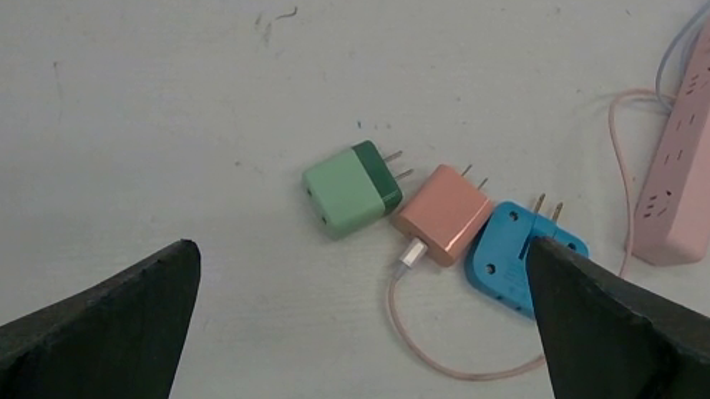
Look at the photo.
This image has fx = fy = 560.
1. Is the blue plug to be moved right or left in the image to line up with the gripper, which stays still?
Left
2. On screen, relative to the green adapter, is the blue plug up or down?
Down
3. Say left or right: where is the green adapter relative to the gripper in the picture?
Left
